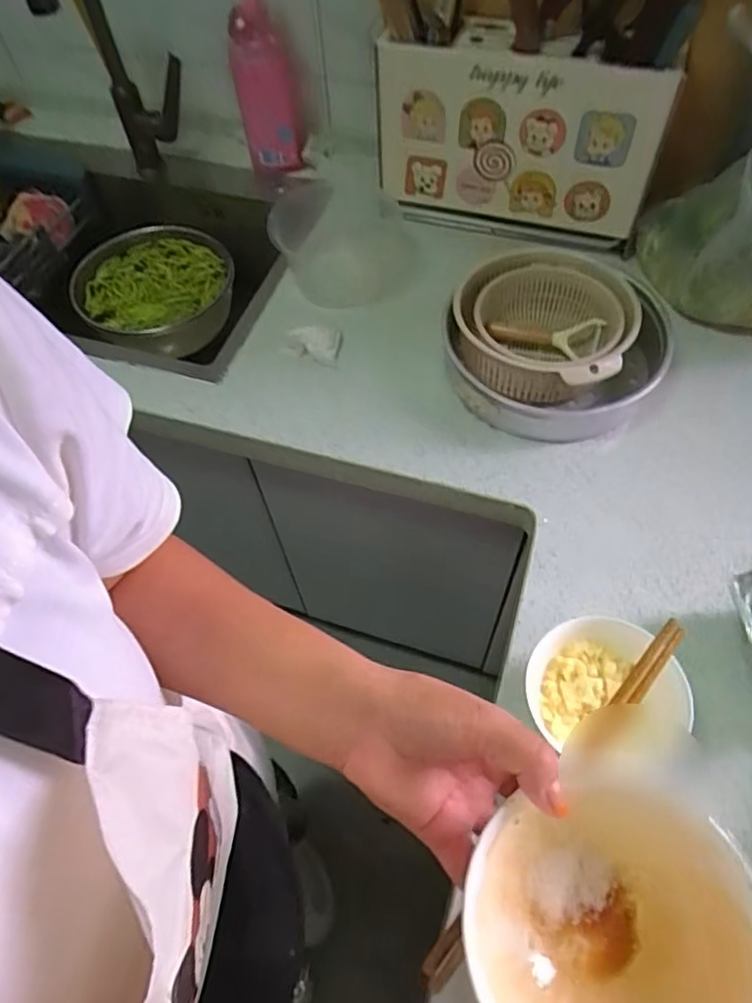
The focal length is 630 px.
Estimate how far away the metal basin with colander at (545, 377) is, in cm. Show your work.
Opposite edges: (445, 344), (673, 344)
Real size ≈ 27.1 cm
Apparent size = 673 − 445 = 228 px
Depth = focal length × real size ÷ apparent size = 630 × 27.1 ÷ 228 = 74.9 cm
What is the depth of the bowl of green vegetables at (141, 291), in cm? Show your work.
Opposite edges: (68, 291), (232, 291)
Real size ≈ 27.1 cm
Apparent size = 232 − 68 = 164 px
Depth = focal length × real size ÷ apparent size = 630 × 27.1 ÷ 164 = 104.1 cm
